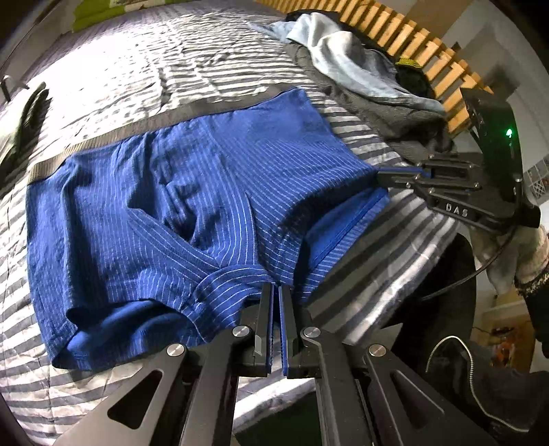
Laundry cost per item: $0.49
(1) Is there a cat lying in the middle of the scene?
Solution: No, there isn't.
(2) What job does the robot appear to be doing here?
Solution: It seems to be handling or folding a piece of clothing on a bed.
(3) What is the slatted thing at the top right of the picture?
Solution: It looks like a wooden slatted frame or railing.
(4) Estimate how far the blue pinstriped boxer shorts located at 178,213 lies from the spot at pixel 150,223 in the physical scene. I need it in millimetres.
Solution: Estimated: 26 mm.
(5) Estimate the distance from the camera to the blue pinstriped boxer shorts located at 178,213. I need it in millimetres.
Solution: 162 mm from the camera.
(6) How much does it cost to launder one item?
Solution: It costs $0.49 per item.
